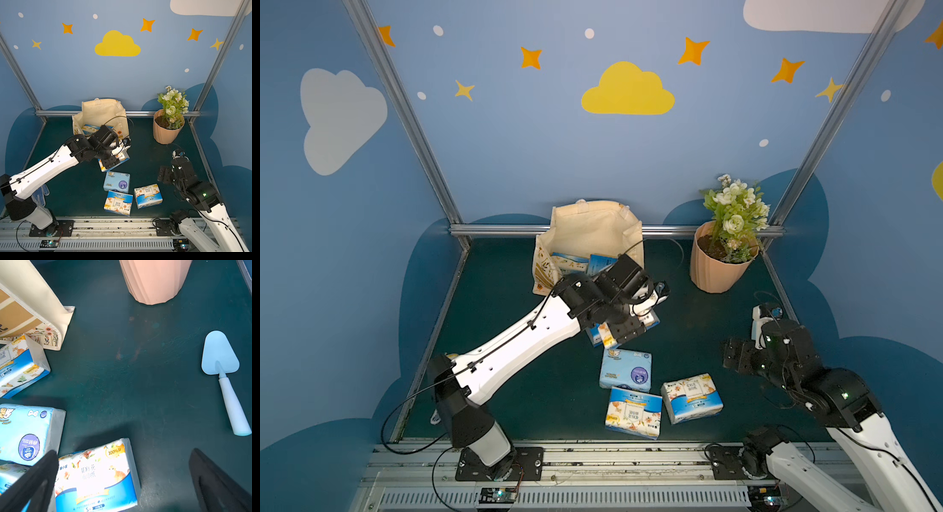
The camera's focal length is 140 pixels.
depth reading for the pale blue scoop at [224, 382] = 29.8 cm
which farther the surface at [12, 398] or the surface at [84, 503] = The surface at [12, 398]
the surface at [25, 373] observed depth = 31.8 cm
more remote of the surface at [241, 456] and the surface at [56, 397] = The surface at [56, 397]
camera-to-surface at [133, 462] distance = 28.6 cm
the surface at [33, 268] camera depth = 30.1 cm
